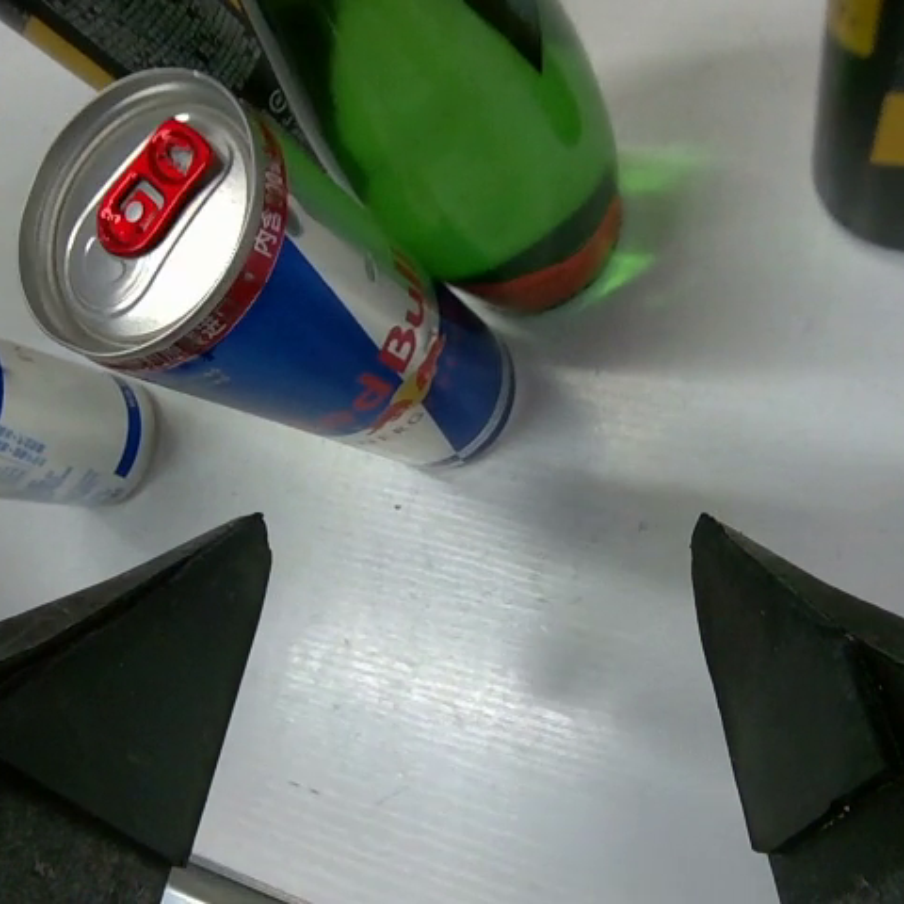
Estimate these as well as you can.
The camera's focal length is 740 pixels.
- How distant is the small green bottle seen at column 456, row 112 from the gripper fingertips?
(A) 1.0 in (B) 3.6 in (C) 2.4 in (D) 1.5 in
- (B) 3.6 in
